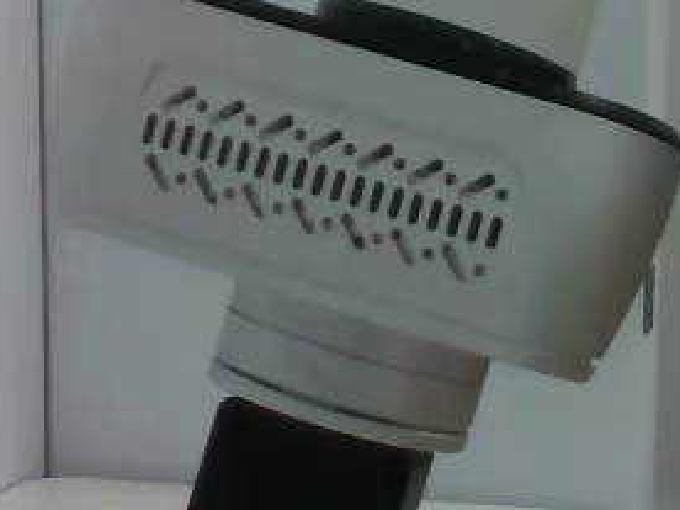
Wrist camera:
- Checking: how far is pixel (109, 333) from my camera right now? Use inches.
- Around 38.5 in.
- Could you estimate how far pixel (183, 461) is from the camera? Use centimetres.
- 97.5 cm from the camera.
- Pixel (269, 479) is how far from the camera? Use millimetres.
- Estimated at 331 mm.
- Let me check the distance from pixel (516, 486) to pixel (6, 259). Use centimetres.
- That's roughly 34.2 cm.
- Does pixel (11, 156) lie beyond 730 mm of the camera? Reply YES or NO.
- YES
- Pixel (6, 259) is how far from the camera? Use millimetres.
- Around 940 mm.
